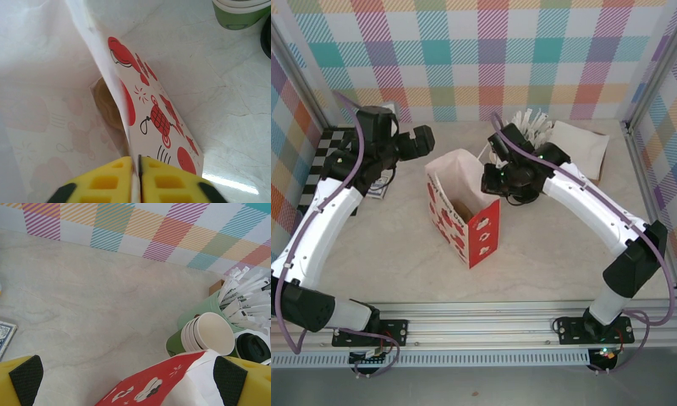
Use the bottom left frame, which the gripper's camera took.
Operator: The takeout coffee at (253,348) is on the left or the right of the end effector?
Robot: Pretty sure it's right.
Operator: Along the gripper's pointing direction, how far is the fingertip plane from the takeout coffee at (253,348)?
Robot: About 24.5 cm.
